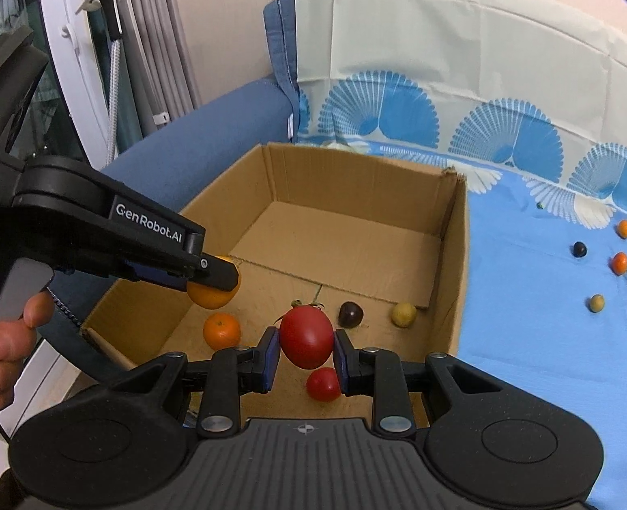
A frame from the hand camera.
Compute the depth of the spot at (366, 492) in camera coordinates.
Options: 4 cm | 6 cm
Answer: 4 cm
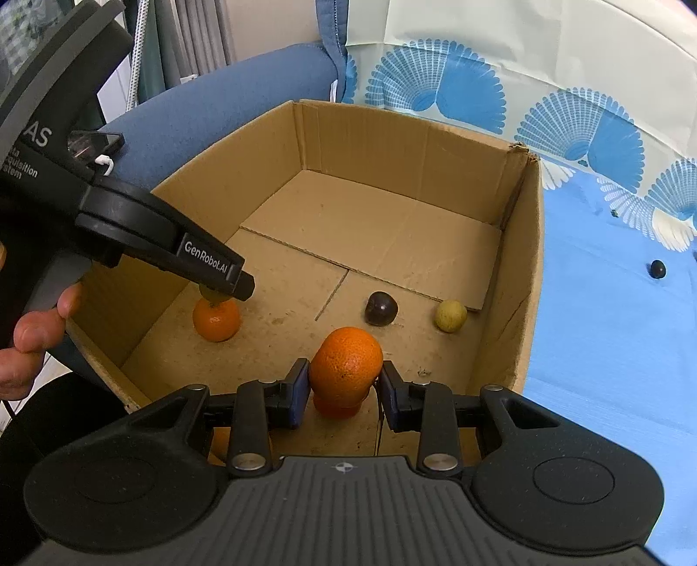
Compute the depth of the spot at (526, 258) in camera coordinates.
Options: 42 cm | 19 cm
Answer: 19 cm
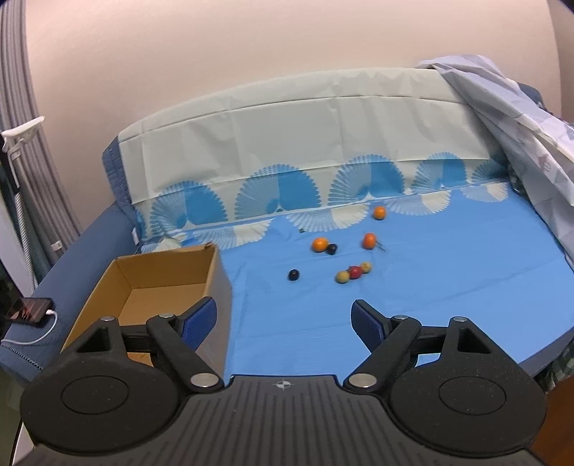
Compute the depth of the spot at (429, 198) in camera coordinates.
Options: 77 cm | 18 cm | 47 cm | 29 cm
Answer: 77 cm
